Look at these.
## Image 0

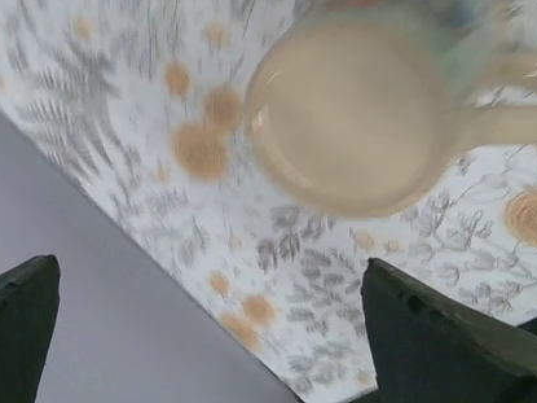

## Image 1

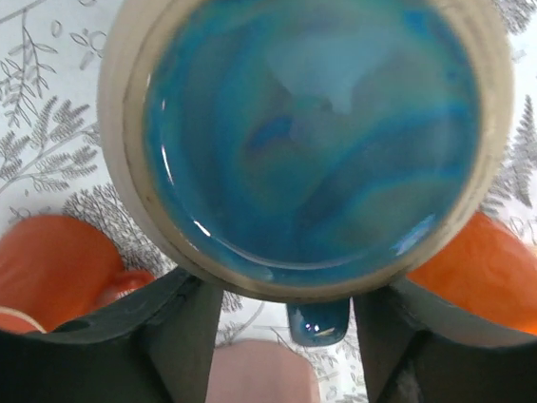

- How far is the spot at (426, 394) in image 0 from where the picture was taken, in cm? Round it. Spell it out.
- ten centimetres
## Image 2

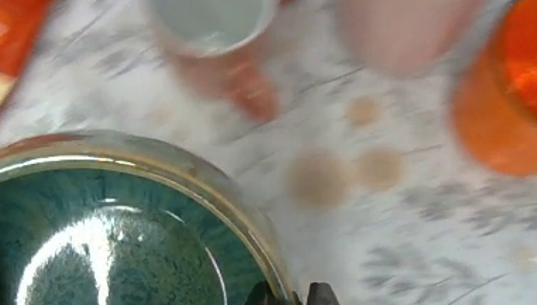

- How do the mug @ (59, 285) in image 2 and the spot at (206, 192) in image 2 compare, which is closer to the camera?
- the spot at (206, 192) in image 2
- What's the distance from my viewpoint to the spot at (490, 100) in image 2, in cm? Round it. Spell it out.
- thirty-two centimetres
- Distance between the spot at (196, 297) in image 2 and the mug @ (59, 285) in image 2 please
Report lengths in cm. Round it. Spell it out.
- four centimetres
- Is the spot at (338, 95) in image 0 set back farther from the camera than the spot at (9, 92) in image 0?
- no
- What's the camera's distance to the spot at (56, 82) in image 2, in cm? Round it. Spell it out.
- forty centimetres
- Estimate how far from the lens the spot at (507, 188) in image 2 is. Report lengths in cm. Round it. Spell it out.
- thirty-eight centimetres
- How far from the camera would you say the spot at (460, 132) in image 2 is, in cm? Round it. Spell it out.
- thirty-eight centimetres
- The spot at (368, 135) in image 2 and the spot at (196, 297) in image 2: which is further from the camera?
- the spot at (368, 135) in image 2
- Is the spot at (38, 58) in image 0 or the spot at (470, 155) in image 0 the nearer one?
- the spot at (470, 155) in image 0
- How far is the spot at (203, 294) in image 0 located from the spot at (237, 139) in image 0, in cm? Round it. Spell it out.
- sixteen centimetres
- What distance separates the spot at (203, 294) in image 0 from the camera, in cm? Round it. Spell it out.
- forty-seven centimetres
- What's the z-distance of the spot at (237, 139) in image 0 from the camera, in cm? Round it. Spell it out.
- thirty-eight centimetres
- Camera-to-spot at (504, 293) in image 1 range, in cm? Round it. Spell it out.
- sixteen centimetres
